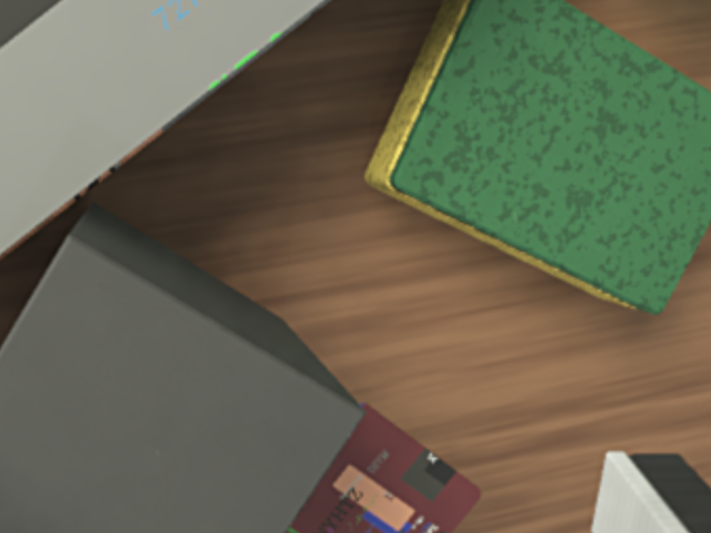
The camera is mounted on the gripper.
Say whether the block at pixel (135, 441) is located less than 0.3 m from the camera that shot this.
Yes

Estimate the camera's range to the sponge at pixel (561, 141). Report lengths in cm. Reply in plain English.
The estimated depth of the sponge at pixel (561, 141) from the camera is 20.2 cm.

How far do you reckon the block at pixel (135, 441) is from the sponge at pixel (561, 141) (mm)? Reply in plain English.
A string stretched from the block at pixel (135, 441) to the sponge at pixel (561, 141) would measure 131 mm.

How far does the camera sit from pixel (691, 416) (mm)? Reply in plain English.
The z-distance from the camera to pixel (691, 416) is 261 mm.

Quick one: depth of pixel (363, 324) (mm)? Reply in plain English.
The camera sees pixel (363, 324) at a depth of 224 mm.

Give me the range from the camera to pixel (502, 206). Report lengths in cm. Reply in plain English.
Seen from the camera, pixel (502, 206) lies at a depth of 20.0 cm.

